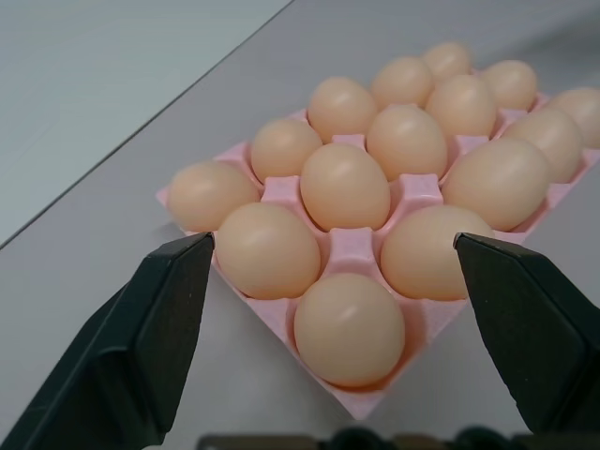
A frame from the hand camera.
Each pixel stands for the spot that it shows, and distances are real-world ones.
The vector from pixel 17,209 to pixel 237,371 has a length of 16.3 centimeters.
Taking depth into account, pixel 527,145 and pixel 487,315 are 10.3 centimeters apart.
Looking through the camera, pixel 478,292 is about 9.2 centimeters away.
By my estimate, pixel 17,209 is 20.5 centimeters from the camera.
